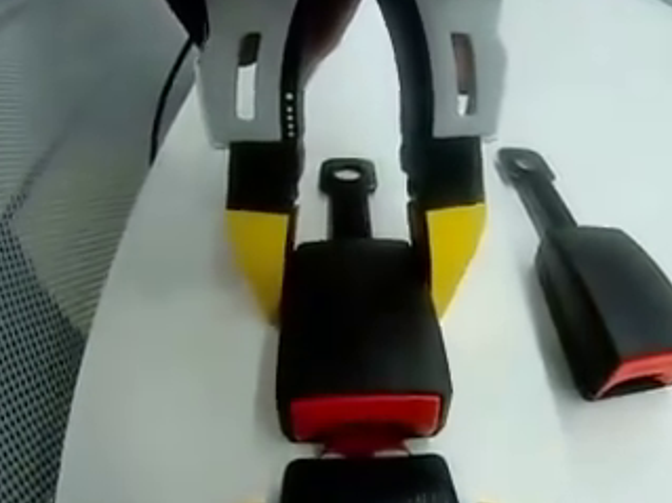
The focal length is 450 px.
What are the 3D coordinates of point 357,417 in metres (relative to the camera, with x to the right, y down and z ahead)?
(0.006, 0.047, 0.120)

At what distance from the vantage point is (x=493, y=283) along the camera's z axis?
0.188 m

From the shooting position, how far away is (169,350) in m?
0.164

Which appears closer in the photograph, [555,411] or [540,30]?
[555,411]

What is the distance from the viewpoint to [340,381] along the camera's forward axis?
0.120 m

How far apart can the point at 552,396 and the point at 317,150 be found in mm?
177

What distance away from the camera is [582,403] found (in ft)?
0.478

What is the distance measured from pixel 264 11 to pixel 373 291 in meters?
0.096

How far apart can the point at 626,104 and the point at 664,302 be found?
26.4 centimetres

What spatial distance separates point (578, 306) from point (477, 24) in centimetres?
10.6

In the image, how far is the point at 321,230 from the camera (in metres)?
0.206

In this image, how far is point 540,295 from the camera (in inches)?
7.17

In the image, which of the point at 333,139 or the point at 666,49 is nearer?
the point at 333,139

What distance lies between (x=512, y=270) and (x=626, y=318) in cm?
6.3

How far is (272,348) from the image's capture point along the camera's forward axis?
0.542ft

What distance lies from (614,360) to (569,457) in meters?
0.039

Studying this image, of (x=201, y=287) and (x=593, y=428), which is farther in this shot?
(x=201, y=287)

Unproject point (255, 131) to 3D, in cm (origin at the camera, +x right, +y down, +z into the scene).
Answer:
(-2.4, -3.7, 13.3)

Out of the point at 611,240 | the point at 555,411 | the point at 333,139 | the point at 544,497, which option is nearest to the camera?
the point at 544,497

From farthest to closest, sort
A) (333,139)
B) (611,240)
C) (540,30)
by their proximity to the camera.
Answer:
(540,30) > (333,139) > (611,240)

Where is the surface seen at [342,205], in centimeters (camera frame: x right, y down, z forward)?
(0.3, -2.1, 20.3)

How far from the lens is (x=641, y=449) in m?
0.130

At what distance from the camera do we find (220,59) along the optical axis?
0.404ft
